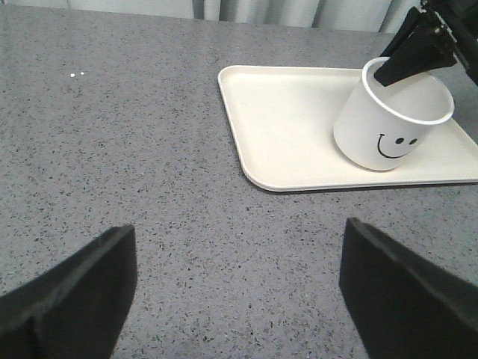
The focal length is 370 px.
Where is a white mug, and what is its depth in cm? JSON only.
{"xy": [382, 123], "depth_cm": 34.4}
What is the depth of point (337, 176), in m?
0.386
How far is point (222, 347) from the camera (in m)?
0.252
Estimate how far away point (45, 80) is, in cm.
42.7
